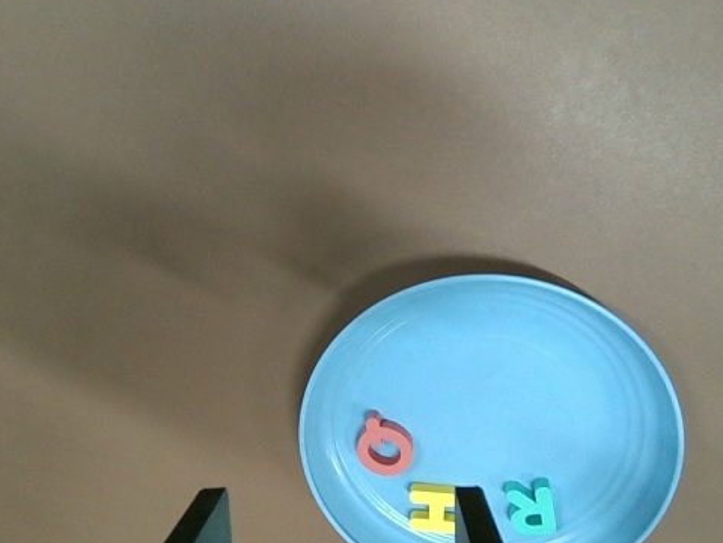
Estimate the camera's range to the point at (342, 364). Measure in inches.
12.1 inches

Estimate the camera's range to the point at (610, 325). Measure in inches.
10.8 inches

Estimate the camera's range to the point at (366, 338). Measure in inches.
11.8 inches

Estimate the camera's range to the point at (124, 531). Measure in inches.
15.2 inches

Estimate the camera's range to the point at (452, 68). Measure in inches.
10.6 inches

